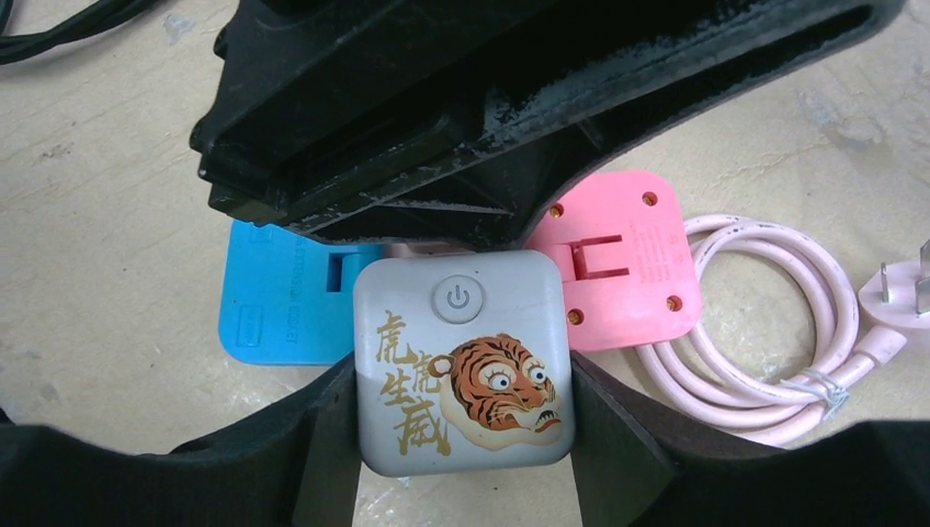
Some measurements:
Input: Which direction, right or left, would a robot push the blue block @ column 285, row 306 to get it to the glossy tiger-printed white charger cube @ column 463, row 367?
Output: Right.
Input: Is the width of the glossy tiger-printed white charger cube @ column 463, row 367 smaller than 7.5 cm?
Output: Yes.
